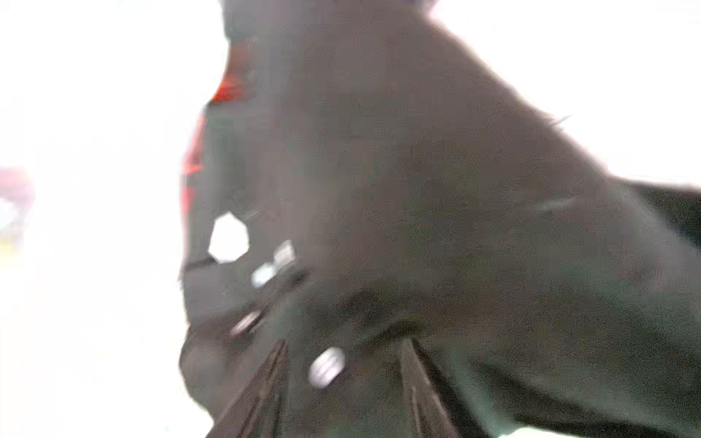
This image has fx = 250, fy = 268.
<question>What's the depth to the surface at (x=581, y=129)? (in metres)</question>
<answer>0.089</answer>
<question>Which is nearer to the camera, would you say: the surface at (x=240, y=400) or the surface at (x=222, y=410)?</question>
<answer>surface at (x=240, y=400)</answer>
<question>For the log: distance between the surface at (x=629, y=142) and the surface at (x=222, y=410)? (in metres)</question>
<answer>0.285</answer>
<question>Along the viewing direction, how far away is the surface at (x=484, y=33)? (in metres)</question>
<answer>0.105</answer>
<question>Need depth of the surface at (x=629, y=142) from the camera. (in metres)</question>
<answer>0.082</answer>
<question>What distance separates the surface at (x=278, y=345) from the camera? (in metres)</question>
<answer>0.089</answer>
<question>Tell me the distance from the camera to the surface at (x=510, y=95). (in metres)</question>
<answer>0.098</answer>
